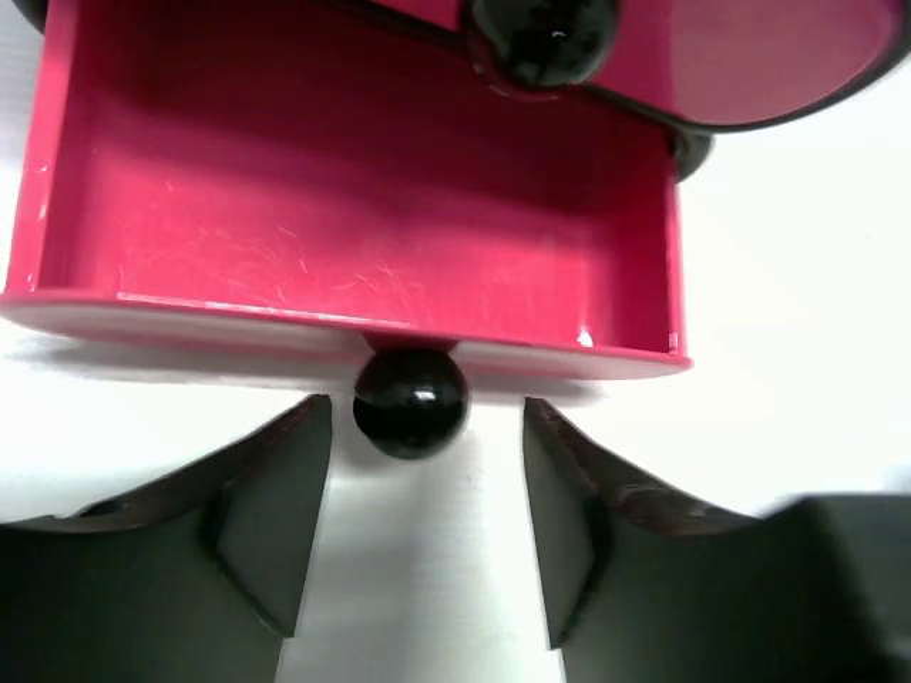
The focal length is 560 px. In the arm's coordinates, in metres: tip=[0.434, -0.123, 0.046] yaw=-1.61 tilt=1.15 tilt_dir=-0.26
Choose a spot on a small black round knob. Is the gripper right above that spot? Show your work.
Small black round knob: pixel (413, 390)
Where the gripper would land: (424, 409)
Gap right in the image ≈ -0.009 m
Gap up in the image ≈ 0.003 m
Image right, in the arm's axes = (cos(yaw), sin(yaw)) = (cos(-1.61), sin(-1.61)) = (-0.039, -0.999)
Image up, in the arm's axes = (-sin(yaw), cos(yaw)) = (0.999, -0.039)
Move = gap right × image right + gap up × image up = -0.009 × (-0.039, -0.999) + 0.003 × (0.999, -0.039) = (0.003, 0.009) m
New position = tip + move = (0.434, -0.123) + (0.003, 0.009) = (0.437, -0.114) m
Distance to move = √(0.003² + 0.009²) = 0.009 m
Lined up (within 0.02 m)? 0.009 < 0.02, so yes
